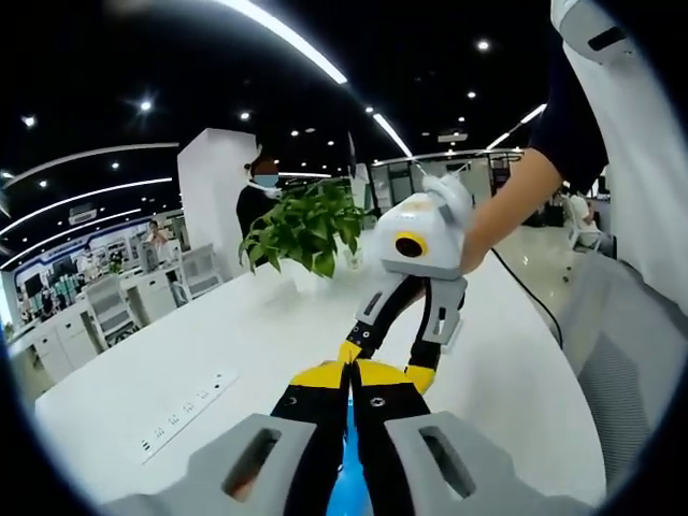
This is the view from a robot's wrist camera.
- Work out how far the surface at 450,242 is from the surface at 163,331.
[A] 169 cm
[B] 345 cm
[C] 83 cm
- C
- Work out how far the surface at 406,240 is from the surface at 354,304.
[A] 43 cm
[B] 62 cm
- A
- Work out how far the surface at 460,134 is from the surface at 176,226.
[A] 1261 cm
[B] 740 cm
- B
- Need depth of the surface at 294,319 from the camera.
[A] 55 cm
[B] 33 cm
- A
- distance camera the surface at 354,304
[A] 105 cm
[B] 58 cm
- B
